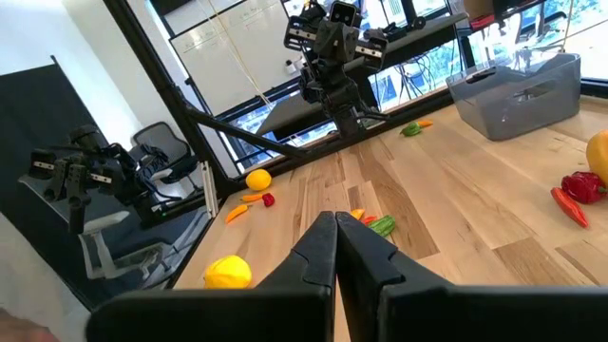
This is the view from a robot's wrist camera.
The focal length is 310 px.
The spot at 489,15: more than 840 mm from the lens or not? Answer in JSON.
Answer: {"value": true}
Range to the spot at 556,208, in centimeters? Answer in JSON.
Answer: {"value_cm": 31.2}
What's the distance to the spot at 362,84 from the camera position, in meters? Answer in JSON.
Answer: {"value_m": 1.027}
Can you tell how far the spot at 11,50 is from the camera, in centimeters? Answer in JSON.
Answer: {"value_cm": 249.9}
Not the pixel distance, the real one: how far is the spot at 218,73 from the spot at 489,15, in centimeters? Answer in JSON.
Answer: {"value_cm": 255.3}
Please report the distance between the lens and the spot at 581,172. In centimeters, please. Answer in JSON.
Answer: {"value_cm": 31.0}
